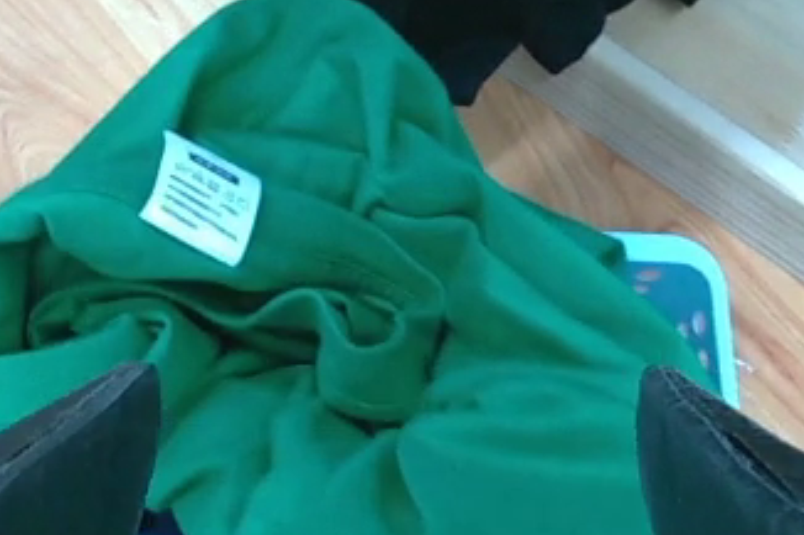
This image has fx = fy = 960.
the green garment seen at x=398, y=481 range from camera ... 0.223 m
